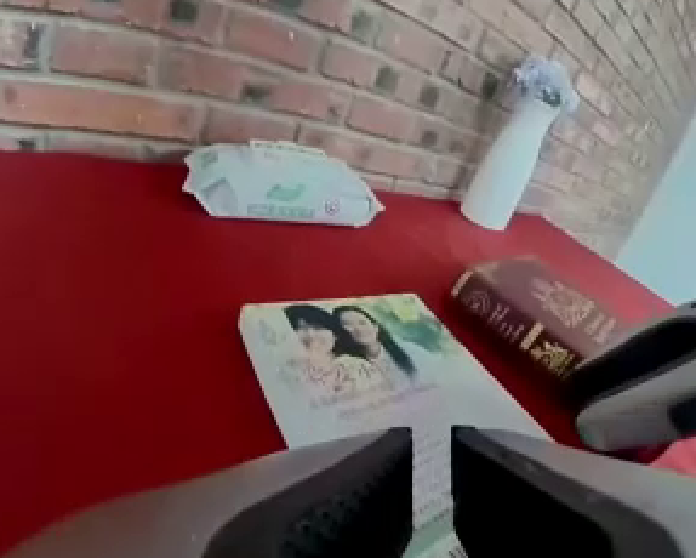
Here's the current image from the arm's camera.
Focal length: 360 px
Estimate the depth separation of the point at (267,20) relative to the point at (110,297).
Options: 25.8 cm | 14.7 cm
14.7 cm
Estimate the depth separation of the point at (687,132) relative to the point at (170,1).
Options: 227.8 cm | 131.1 cm | 43.4 cm | 75.5 cm
75.5 cm
Estimate the depth separation of the point at (411,61) relative to the point at (158,40).
Options: 8.4 cm | 13.3 cm
13.3 cm
What's the camera depth reading for the point at (551,40)?
Options: 25.2 cm | 53.8 cm | 115.0 cm
53.8 cm
What's the length of the vector from the point at (170,1) to the point at (158,40)?
Options: 2.3 cm | 7.8 cm | 1.3 cm | 4.2 cm
4.2 cm
What's the 3D distance the point at (110,297) to the point at (551,40)?
Options: 129.2 cm | 217.2 cm | 76.9 cm
76.9 cm
